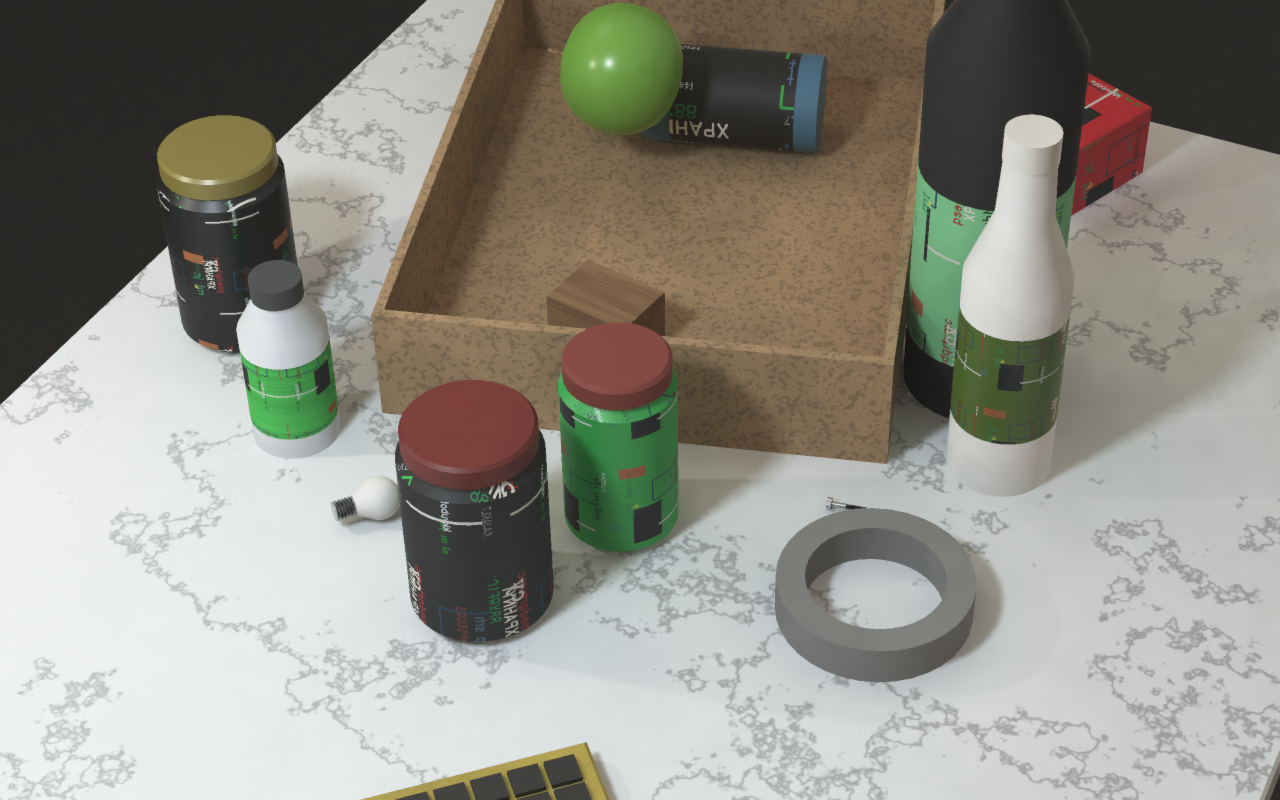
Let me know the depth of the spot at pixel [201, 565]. 1.36 m
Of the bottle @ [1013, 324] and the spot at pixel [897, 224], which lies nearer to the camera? the bottle @ [1013, 324]
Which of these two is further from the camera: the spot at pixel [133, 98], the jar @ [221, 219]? the spot at pixel [133, 98]
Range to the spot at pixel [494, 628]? 1.30 m
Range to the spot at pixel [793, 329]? 1.50 m
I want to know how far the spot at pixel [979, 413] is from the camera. 1.36 m
